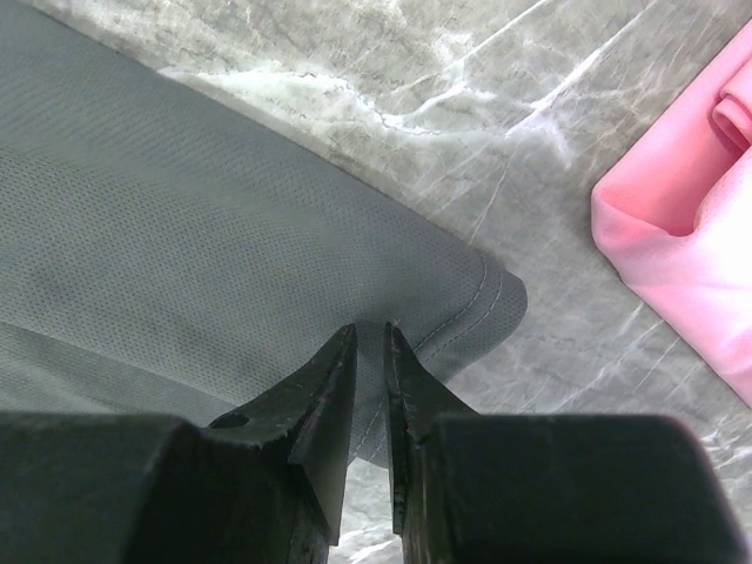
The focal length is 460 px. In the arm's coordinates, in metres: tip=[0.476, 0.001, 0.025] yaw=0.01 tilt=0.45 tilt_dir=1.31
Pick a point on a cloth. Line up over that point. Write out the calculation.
Cloth: at (672, 206)
Going straight down, the gripper lands at: (366, 326)
Gap right in the picture ~ 0.097 m
Gap up in the picture ~ 0.040 m
Picture right, in the arm's axes = (cos(yaw), sin(yaw)) = (cos(0.01), sin(0.01)) = (1.000, 0.010)
Picture up, in the arm's axes = (-sin(yaw), cos(yaw)) = (-0.010, 1.000)
Move = gap right * picture right + gap up * picture up = 0.097 * (1.000, 0.010) + 0.040 * (-0.010, 1.000) = (0.097, 0.041) m
Goal = tip + move = (0.476, 0.001) + (0.097, 0.041) = (0.573, 0.042) m
Length of the move = sqrt(0.097**2 + 0.041**2) = 0.105 m
Lined up already (within 0.02 m)? 0.105 >= 0.02, so no
